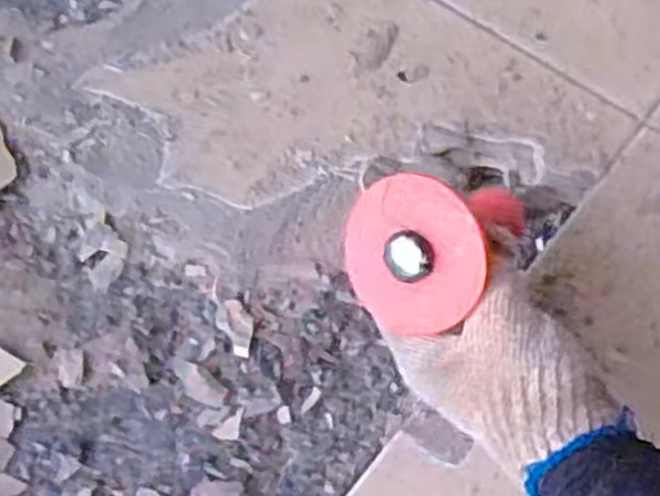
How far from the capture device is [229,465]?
0.479 m

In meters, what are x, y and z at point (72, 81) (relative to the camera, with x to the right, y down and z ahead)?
(-0.170, -0.110, 0.571)

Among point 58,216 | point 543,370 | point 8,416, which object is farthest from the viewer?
point 58,216

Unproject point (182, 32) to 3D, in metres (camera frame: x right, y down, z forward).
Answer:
(-0.100, -0.145, 0.589)

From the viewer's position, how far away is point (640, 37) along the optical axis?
59.3 centimetres

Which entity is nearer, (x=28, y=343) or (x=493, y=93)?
(x=28, y=343)

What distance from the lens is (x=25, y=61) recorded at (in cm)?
57.9

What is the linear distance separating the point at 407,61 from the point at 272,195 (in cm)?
13.2

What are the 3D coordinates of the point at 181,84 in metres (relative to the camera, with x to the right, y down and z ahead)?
(-0.098, -0.108, 0.572)

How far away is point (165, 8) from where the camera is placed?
600 millimetres

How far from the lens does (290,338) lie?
0.508 metres

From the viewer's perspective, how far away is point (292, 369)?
0.500m

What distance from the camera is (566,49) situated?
588 mm

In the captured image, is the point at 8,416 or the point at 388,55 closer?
the point at 8,416

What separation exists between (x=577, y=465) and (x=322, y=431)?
0.520 ft

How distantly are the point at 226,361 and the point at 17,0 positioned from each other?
0.303 m

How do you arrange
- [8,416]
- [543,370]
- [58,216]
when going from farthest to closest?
[58,216], [8,416], [543,370]

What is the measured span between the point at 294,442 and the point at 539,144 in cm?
24.3

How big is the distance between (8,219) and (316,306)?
20.0cm

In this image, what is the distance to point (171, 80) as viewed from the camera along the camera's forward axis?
573mm

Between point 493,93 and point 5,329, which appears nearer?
point 5,329

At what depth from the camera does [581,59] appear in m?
0.585

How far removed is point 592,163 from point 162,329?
0.936 feet
